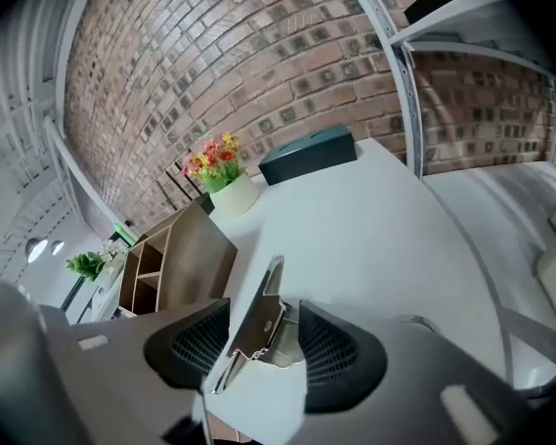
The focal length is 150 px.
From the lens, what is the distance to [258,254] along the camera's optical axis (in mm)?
217

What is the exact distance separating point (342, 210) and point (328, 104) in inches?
13.78

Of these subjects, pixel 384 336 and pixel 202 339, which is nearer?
pixel 202 339

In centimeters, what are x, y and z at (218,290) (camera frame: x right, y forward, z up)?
(-8.3, 18.4, -9.6)

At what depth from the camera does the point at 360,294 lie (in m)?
0.117

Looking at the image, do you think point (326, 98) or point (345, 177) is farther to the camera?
point (326, 98)

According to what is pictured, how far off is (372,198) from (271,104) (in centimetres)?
40.0

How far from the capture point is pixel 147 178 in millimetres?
697

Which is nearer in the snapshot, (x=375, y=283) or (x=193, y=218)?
(x=375, y=283)

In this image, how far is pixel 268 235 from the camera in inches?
9.58

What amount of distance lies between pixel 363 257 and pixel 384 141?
0.434 meters

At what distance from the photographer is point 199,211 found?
194 mm

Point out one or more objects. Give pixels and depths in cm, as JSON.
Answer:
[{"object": "container", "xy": [176, 258], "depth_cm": 14.1}]

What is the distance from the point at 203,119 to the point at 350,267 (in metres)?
0.621

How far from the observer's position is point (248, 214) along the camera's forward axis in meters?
0.334

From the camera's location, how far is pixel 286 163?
35.2 centimetres

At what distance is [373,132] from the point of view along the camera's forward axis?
366 mm

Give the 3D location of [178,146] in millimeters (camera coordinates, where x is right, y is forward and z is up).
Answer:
(-431, 528, 343)
